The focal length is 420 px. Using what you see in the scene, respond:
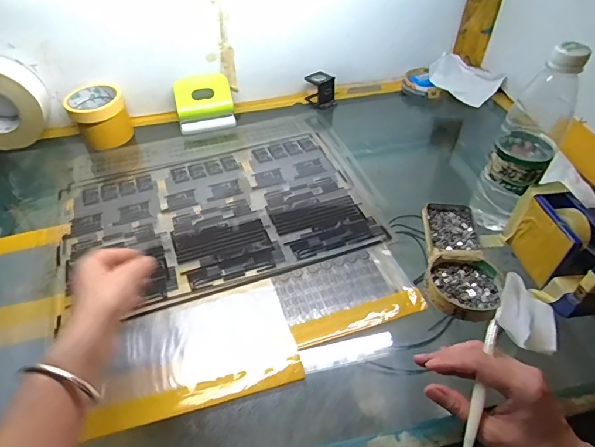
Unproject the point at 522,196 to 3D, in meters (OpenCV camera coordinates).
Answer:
(0.264, -0.032, 0.510)

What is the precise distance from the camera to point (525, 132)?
527mm

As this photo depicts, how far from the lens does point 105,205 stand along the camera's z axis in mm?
592

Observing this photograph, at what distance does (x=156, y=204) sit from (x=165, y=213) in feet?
0.092

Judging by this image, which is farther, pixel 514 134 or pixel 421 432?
pixel 514 134

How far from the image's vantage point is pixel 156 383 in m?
0.408

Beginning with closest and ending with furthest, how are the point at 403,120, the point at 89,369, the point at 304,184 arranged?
1. the point at 89,369
2. the point at 304,184
3. the point at 403,120

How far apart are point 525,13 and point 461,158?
1.042 feet

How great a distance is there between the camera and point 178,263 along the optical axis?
514 millimetres

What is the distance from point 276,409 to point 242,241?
0.215 m

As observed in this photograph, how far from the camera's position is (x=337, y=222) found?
1.875 feet

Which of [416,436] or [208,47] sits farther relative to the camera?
[208,47]

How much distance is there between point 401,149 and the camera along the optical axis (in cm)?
103.8

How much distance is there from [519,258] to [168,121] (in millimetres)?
612

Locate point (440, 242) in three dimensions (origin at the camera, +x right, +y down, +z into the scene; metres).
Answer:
(0.182, 0.024, 0.547)

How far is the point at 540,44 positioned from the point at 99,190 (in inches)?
30.24

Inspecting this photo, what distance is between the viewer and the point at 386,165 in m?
1.032

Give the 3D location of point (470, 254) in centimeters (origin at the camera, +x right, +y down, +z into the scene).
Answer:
(20.5, 3.7, 51.1)

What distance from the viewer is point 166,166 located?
26.10 inches

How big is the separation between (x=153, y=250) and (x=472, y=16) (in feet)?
2.504

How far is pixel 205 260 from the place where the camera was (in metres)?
0.519

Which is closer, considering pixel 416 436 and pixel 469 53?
pixel 416 436

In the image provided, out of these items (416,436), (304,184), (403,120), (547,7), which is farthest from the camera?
(403,120)
